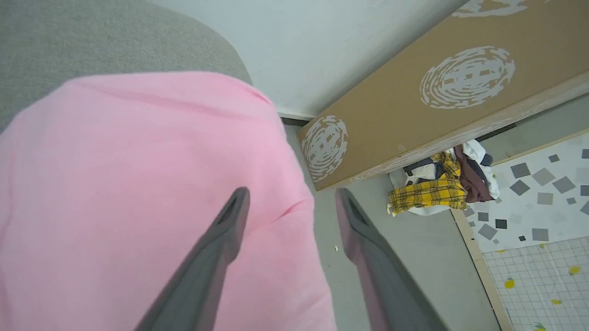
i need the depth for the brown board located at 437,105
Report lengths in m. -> 0.518 meters
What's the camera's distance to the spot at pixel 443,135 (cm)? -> 51.9 centimeters
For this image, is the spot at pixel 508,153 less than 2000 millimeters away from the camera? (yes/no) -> yes
